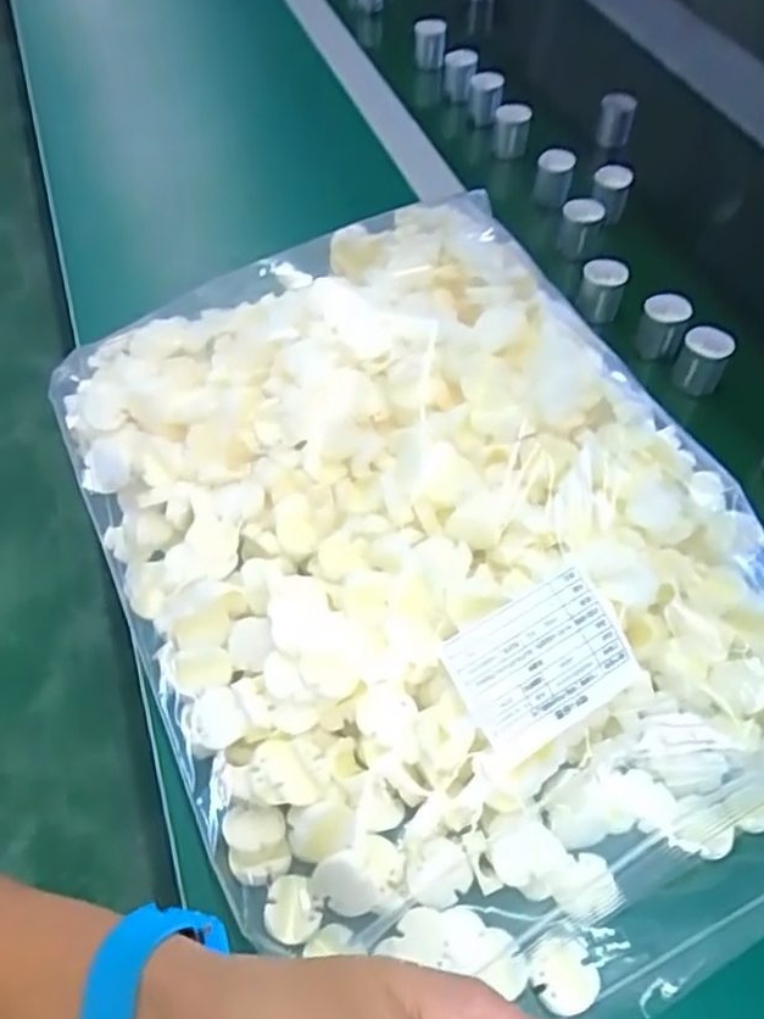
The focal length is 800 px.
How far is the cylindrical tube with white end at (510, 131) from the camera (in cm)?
72.7
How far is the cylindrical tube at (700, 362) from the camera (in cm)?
54.1
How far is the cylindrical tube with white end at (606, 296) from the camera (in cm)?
58.7
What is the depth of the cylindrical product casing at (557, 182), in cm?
66.7
